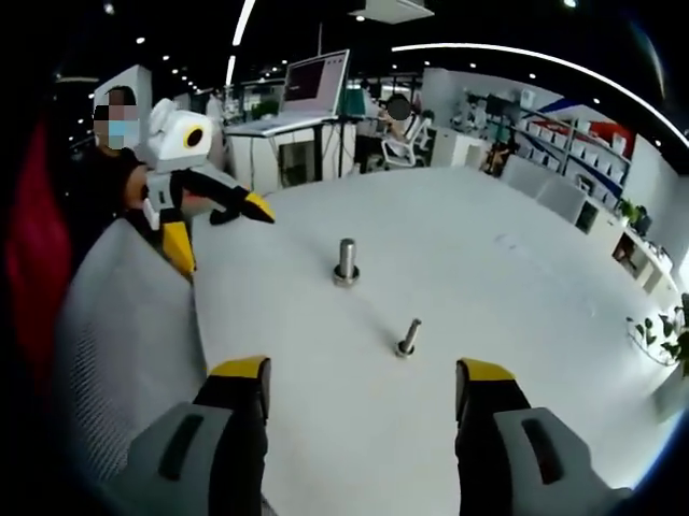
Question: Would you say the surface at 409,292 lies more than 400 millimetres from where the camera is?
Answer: No

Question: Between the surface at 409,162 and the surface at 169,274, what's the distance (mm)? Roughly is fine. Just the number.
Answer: 2273

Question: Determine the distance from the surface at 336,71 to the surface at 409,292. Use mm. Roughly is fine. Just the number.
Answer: 697

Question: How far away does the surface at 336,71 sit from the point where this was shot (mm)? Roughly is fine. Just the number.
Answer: 532

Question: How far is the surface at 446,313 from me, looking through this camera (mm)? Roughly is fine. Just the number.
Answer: 282

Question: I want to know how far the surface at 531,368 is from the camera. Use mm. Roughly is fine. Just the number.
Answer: 207

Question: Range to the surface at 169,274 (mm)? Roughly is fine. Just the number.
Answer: 267

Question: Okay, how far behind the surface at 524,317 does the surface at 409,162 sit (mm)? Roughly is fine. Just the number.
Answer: 1834

